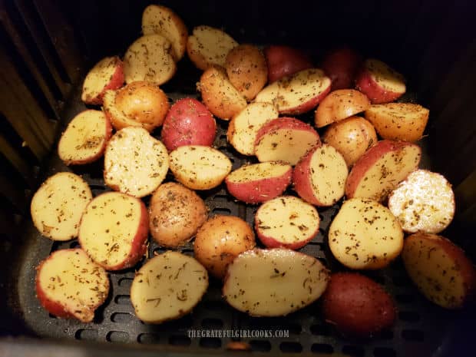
Q1. dist the small potato located at 357,305 to the seasoned potato located at 175,214?
[A] 4.8 inches
[B] 7.1 inches
[C] 10.5 inches
[D] 15.5 inches
A1. [A] 4.8 inches

Q2. Measure the straight-line distance from the red potato located at 114,230 to the halved potato located at 274,282.
[A] 1.0 inches
[B] 2.0 inches
[C] 4.1 inches
A2. [C] 4.1 inches

Q3. Checking: how far is the red potato located at 114,230 from my camera right now?
[A] 28.6 inches
[B] 8.5 inches
[C] 52.5 inches
[D] 15.6 inches
A3. [D] 15.6 inches

Q4. What's the spatial distance between the spot at 18,127 and the spot at 448,285?
[A] 23.0 inches
[B] 11.4 inches
[C] 94.2 inches
[D] 46.5 inches
A4. [B] 11.4 inches

Q5. Give me the range from the camera to the seasoned potato located at 175,214.
[A] 15.6 inches
[B] 9.3 inches
[C] 5.6 inches
[D] 26.2 inches
A5. [A] 15.6 inches

Q6. What depth does the camera see the halved potato located at 274,282 at?
[A] 7.6 inches
[B] 15.0 inches
A6. [B] 15.0 inches

Q7. What depth does the camera see the small potato located at 357,305 at?
[A] 3.1 inches
[B] 6.7 inches
[C] 14.6 inches
[D] 31.5 inches
A7. [C] 14.6 inches

Q8. Compare the depth of the spot at 448,285 and the spot at 233,81; which is closer to the camera?
[A] the spot at 233,81
[B] the spot at 448,285
A8. [B] the spot at 448,285

